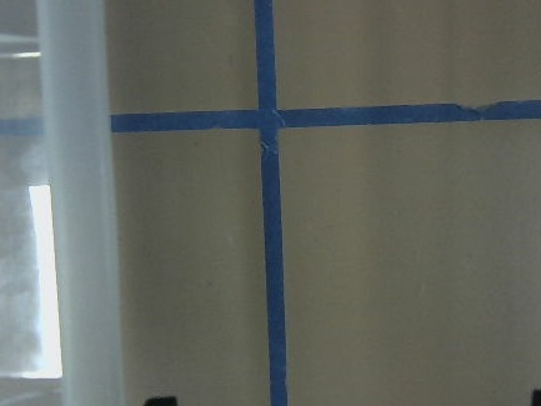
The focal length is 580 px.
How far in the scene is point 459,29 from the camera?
30.1 cm

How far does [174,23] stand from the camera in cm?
31.4

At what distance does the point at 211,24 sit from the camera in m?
0.313

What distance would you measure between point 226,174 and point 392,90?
0.102 meters

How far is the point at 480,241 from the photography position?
1.025 ft

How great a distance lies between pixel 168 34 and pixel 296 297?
0.161 metres

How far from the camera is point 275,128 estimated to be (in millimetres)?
316

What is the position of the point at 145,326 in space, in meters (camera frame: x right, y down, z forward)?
(-0.071, 0.070, 0.336)

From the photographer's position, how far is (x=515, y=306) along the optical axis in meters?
0.315

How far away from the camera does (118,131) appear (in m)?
0.324

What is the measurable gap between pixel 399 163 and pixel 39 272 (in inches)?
8.32

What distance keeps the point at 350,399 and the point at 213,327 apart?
0.088 m

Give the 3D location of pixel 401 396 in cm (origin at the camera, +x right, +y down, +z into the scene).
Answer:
(7.5, 11.1, 32.7)

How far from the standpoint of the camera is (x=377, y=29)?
1.000 feet

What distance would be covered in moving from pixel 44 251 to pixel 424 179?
0.709 ft

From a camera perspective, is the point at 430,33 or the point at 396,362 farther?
the point at 396,362

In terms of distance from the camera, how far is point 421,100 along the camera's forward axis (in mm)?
307

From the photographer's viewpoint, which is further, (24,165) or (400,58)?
(24,165)

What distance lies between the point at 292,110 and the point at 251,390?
16.1cm

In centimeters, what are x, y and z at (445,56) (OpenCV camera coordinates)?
(9.4, -7.9, 30.3)

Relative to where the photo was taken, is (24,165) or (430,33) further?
(24,165)
